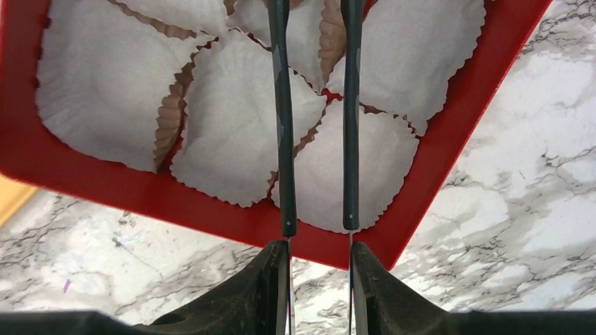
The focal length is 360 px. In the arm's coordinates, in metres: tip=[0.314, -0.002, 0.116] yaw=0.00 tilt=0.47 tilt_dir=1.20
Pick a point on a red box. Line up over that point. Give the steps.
Red box: pixel (27, 152)
Where the gripper would land: (298, 169)
Gap right in the image ≈ -0.126 m
Gap up in the image ≈ 0.033 m
Image right, in the arm's axes = (cos(yaw), sin(yaw)) = (cos(0.00), sin(0.00)) = (1.000, 0.000)
Image up, in the arm's axes = (-sin(yaw), cos(yaw)) = (0.000, 1.000)
Move = gap right × image right + gap up × image up = -0.126 × (1.000, 0.000) + 0.033 × (0.000, 1.000) = (-0.126, 0.033) m
New position = tip + move = (0.314, -0.002) + (-0.126, 0.033) = (0.188, 0.031) m
Length of the move = √((-0.126)² + 0.033²) = 0.130 m
Lined up already (within 0.02 m)? 0.130 ≥ 0.02, so no
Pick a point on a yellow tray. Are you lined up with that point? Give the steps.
Yellow tray: pixel (2, 194)
Where the gripper would land: (298, 169)
Gap right in the image ≈ -0.172 m
Gap up in the image ≈ -0.002 m
Image right, in the arm's axes = (cos(yaw), sin(yaw)) = (cos(0.00), sin(0.00)) = (1.000, 0.000)
Image up, in the arm's axes = (-sin(yaw), cos(yaw)) = (0.000, 1.000)
Move = gap right × image right + gap up × image up = -0.172 × (1.000, 0.000) + (-0.002) × (0.000, 1.000) = (-0.172, -0.002) m
New position = tip + move = (0.314, -0.002) + (-0.172, -0.002) = (0.142, -0.004) m
Length of the move = √((-0.172)² + (-0.002)²) = 0.172 m
Lined up (within 0.02 m)? 0.172 ≥ 0.02, so no
